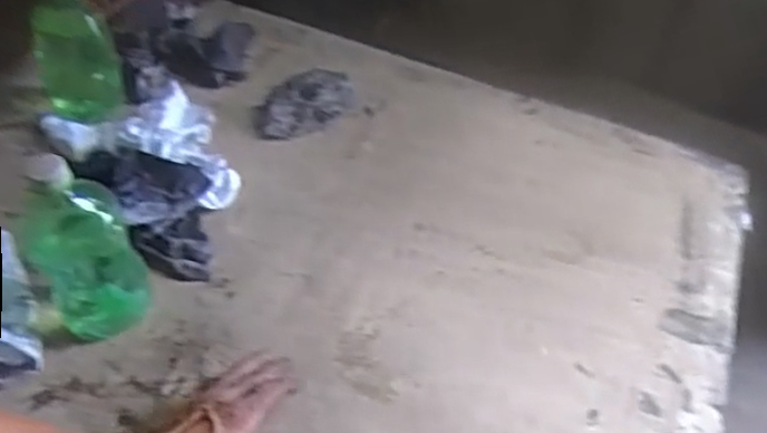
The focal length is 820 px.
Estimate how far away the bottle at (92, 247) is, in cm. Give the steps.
Endpoints: (36, 155), (116, 335)
True span ≈ 17.9 cm
Span in the image = √((116 − 36)² + (335 − 155)²) = 197 px
Distance from the camera = focal length × true span ÷ span in the image = 820 × 17.9 ÷ 197 = 74.5 cm
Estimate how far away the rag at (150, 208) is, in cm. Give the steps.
Endpoints: (103, 151), (208, 280)
True span ≈ 18.3 cm
Span in the image = √((208 − 103)² + (280 − 151)²) = 166 px
Distance from the camera = focal length × true span ÷ span in the image = 820 × 18.3 ÷ 166 = 90.4 cm
